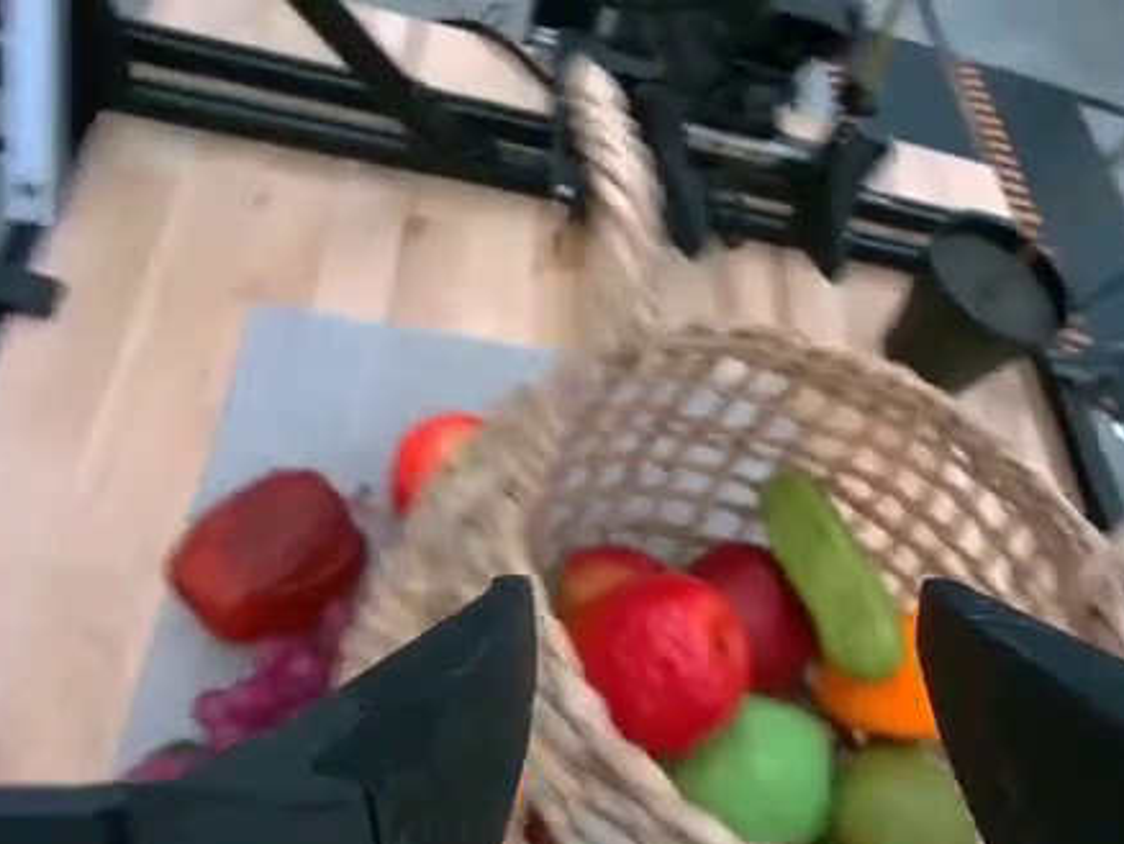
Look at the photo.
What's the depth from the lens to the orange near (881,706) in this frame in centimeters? It's roughly 39.8 cm from the lens.
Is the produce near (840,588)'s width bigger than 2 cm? yes
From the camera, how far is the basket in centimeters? About 43.4 cm from the camera.
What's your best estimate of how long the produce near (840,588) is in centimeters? I'd say 11.6 cm.
